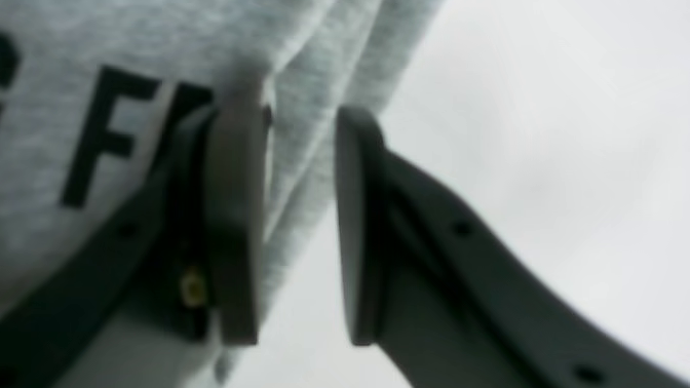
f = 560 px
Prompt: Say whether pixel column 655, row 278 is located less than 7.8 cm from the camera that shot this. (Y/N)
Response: N

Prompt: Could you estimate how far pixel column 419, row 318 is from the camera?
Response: around 8.2 cm

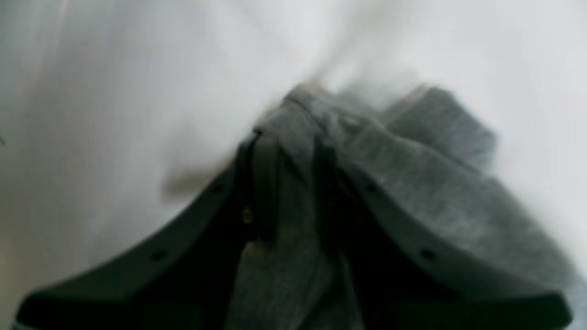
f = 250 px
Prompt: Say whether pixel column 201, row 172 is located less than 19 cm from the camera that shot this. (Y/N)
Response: Y

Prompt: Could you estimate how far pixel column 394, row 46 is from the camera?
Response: around 12.9 cm

